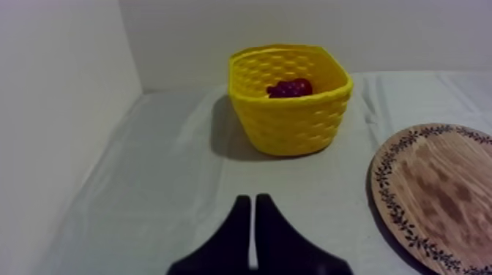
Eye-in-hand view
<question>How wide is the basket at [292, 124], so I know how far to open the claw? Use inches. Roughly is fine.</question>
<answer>Close to 7 in.</answer>
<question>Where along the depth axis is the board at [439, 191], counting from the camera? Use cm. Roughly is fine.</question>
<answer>About 33 cm from the camera.</answer>
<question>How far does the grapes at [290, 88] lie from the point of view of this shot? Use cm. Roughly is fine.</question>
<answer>That's 52 cm.</answer>
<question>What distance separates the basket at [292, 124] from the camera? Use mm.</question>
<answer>Roughly 401 mm from the viewpoint.</answer>
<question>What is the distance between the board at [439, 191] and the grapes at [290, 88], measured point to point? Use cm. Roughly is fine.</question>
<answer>I'd say 32 cm.</answer>
